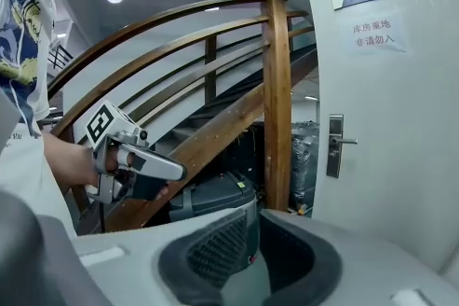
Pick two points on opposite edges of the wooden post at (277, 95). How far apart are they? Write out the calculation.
True size ≈ 18.9 cm
Edges: (265, 96), (291, 95)
Size in pixels = sqrt((291 - 265)^2 + (96 - 95)^2) = 26 px
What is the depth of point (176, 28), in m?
1.616
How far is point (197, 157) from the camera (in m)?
0.776
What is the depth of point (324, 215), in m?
0.704
